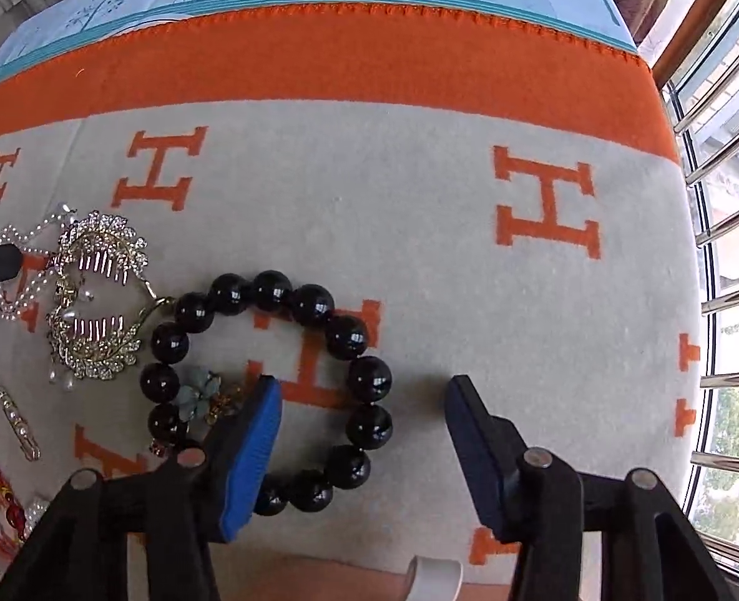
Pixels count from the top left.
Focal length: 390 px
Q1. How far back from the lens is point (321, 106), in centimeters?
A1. 15.2 cm.

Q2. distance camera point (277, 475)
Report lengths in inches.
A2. 4.9 in.

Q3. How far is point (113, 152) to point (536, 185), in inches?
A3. 8.1 in.

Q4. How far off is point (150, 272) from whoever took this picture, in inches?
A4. 5.6 in.

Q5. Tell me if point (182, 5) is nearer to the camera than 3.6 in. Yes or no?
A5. No.

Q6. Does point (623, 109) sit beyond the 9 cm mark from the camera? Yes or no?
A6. Yes.

